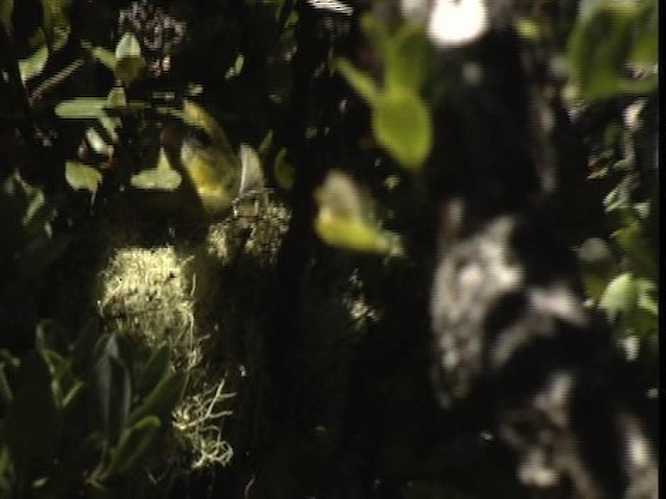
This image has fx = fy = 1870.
foreground pick, the yellow-green bird near (212, 161) vs pixel (397, 133): pixel (397, 133)
foreground pick, the pale lichen clump near (171, 322) vs the green leaf near (600, 51): the green leaf
foreground pick, pixel (624, 413) vs pixel (330, 124): pixel (624, 413)
